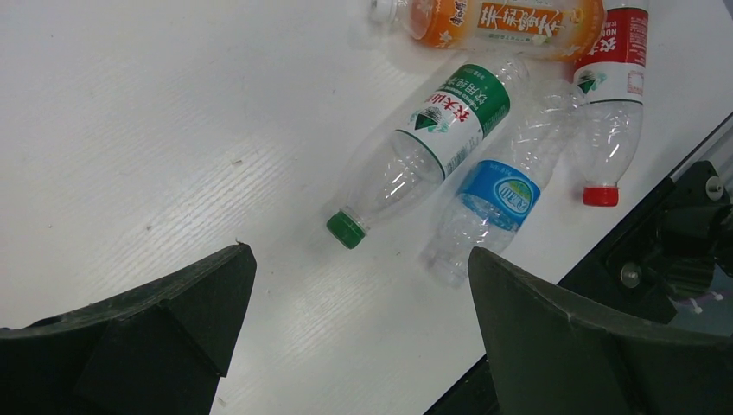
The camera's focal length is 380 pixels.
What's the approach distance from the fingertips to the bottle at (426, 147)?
Roughly 15.1 centimetres.
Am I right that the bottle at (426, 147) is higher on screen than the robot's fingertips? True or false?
True.
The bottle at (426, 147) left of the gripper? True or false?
false
